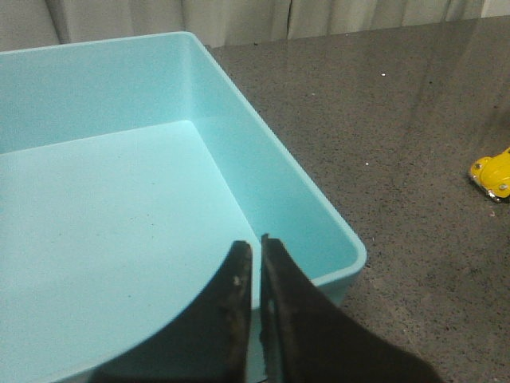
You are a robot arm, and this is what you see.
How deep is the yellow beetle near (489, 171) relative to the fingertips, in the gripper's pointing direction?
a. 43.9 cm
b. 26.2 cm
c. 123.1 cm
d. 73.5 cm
b. 26.2 cm
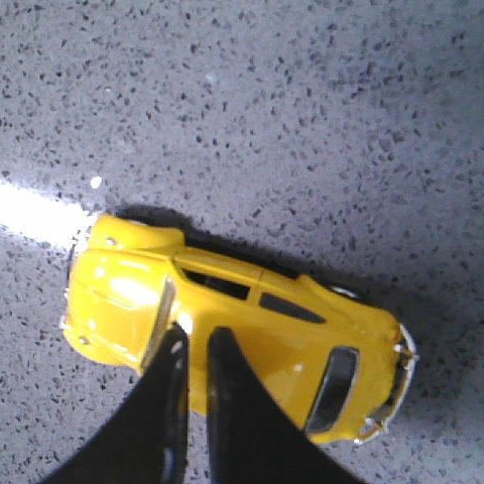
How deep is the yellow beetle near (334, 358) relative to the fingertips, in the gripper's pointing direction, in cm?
1.1 cm
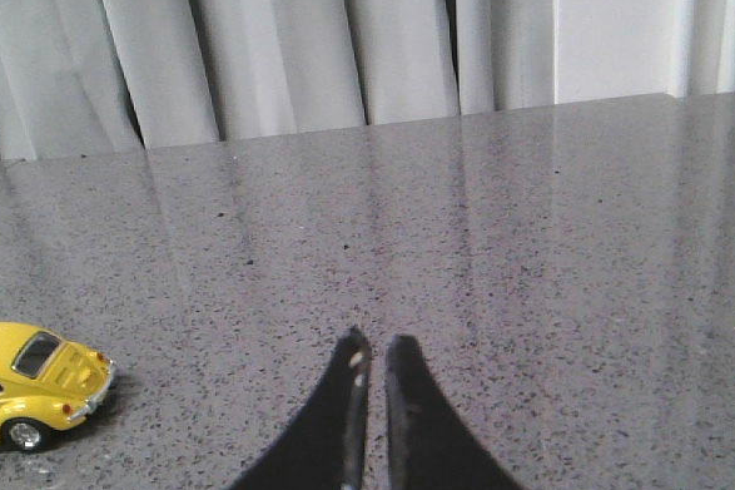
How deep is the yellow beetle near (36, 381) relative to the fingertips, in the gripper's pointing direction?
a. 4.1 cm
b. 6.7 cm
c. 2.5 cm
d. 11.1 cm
d. 11.1 cm
